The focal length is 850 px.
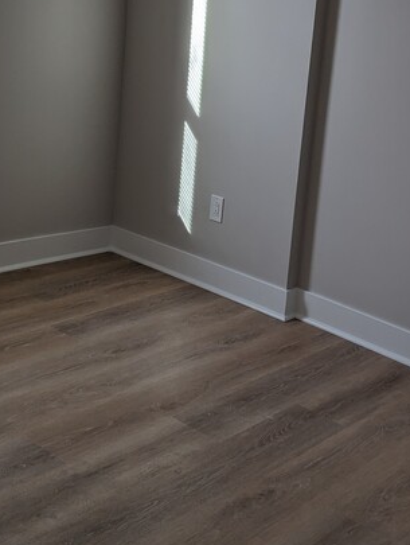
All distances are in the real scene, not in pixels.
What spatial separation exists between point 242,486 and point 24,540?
0.59 meters

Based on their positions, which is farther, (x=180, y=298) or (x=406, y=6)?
(x=180, y=298)

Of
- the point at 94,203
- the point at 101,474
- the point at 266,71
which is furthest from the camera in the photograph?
the point at 94,203

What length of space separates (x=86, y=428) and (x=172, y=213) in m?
1.56

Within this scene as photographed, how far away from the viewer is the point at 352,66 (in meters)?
3.20

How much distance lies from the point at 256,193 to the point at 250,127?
0.28 metres

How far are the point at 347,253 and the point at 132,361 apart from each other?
0.96 metres

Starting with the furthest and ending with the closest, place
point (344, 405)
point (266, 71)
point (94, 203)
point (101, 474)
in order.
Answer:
point (94, 203) > point (266, 71) > point (344, 405) > point (101, 474)

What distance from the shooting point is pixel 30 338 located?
3245 mm

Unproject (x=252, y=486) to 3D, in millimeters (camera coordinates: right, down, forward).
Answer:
(134, 585, 2401)

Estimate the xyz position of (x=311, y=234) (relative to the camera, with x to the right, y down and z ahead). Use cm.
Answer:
(44, -16, 351)

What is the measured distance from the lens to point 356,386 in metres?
3.02

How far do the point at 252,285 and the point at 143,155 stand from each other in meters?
0.91

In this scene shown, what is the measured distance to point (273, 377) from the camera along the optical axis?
3.05m

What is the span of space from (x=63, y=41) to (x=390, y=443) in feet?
7.57

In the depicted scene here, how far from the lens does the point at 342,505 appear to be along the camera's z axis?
2.34 m

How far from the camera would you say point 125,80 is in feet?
13.5

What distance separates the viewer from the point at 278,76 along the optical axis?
11.1 ft

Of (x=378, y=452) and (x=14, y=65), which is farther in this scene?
(x=14, y=65)

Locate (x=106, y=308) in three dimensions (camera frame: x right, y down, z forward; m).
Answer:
(-0.40, 0.14, 3.57)

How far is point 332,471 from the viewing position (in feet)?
8.19

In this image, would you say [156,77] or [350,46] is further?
[156,77]

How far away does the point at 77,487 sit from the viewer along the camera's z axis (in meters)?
2.35
